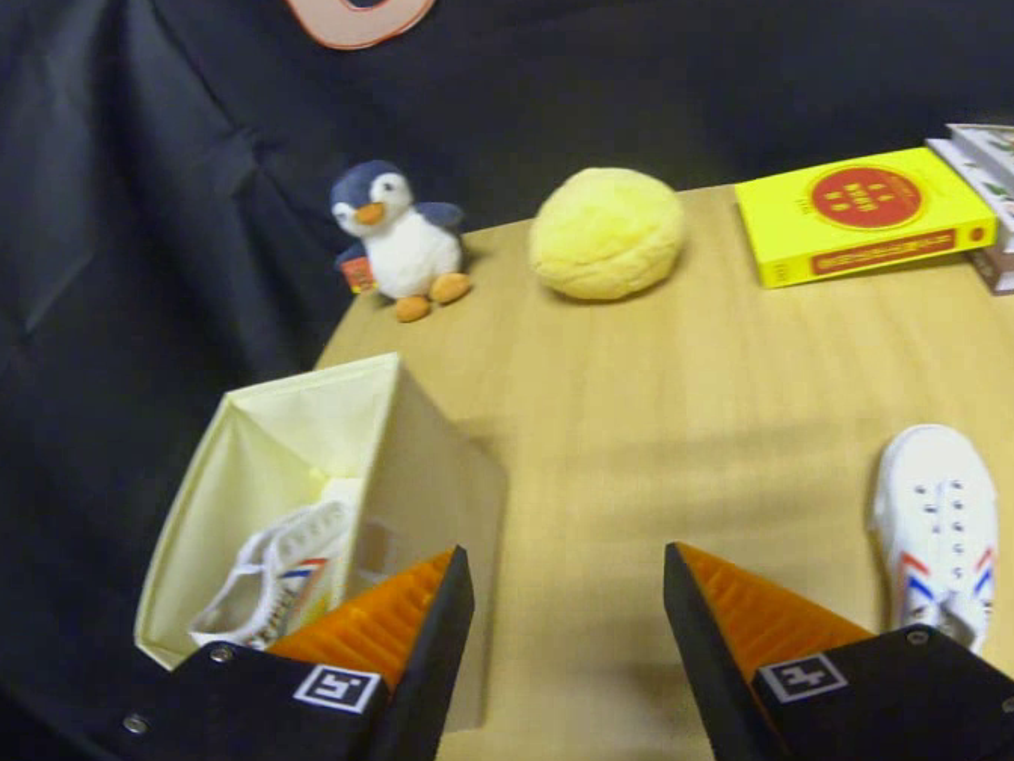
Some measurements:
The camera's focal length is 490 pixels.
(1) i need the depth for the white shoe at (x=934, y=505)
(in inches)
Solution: 8.8 in
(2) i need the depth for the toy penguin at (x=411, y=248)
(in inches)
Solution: 22.2 in
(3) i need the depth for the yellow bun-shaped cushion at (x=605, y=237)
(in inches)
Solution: 17.6 in
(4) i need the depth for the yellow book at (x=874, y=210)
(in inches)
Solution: 15.8 in
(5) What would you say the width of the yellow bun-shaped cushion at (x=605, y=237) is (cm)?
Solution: 14.8 cm
